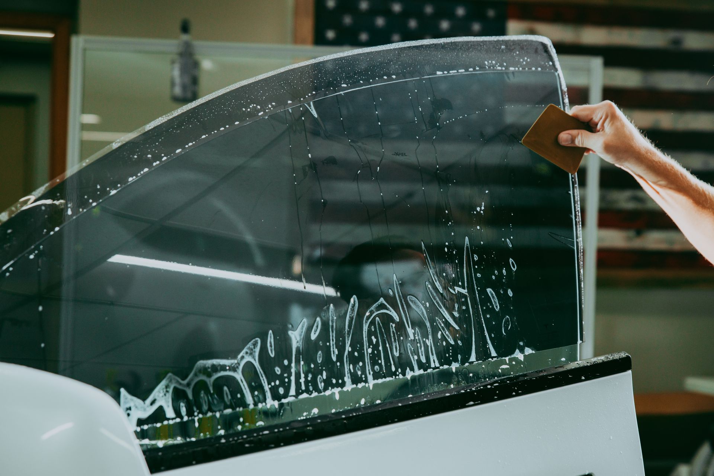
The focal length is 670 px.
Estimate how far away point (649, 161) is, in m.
1.16
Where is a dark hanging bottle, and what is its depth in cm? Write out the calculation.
Pixel: (185, 68)
Edge pixels: (184, 102), (186, 18)
Apparent size = sqrt((186 - 184)^2 + (102 - 18)^2) = 84 px
Real size: about 30.7 cm
Depth = focal length * real size / apparent size = 670 * 30.7 / 84 = 244.9 cm
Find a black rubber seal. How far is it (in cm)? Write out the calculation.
Pixel: (383, 412)
Edge pixels: (148, 462), (630, 362)
Apparent size = sqrt((630 - 148)^2 + (462 - 362)^2) = 492 px
Real size: about 61.6 cm
Depth = focal length * real size / apparent size = 670 * 61.6 / 492 = 83.9 cm
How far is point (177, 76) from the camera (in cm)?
246.2
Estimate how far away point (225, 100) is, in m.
0.86
